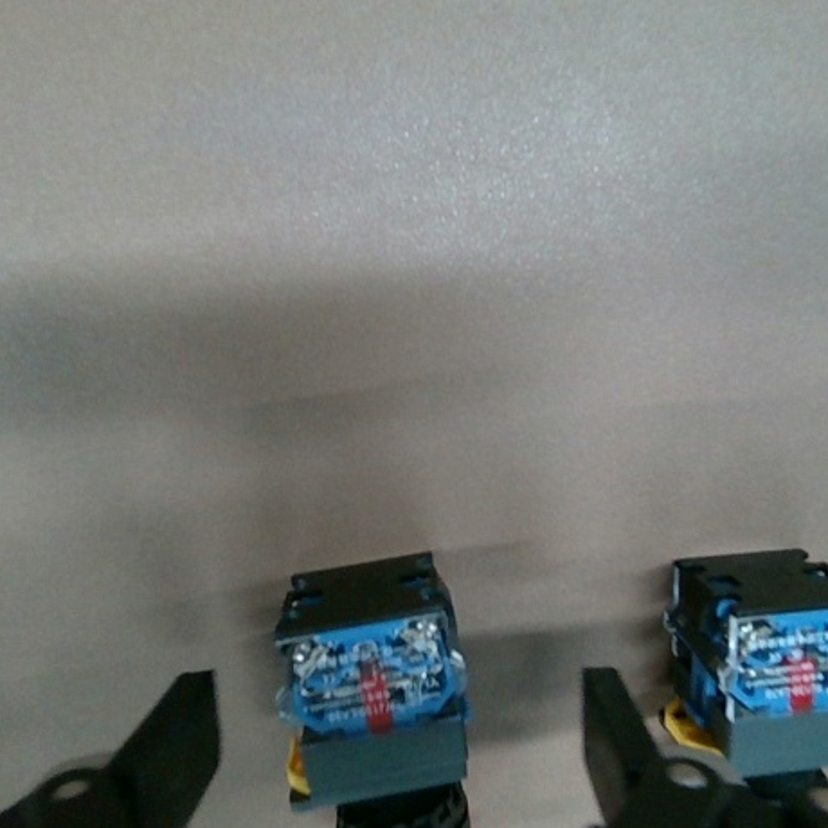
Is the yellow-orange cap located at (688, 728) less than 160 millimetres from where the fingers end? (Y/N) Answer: Y
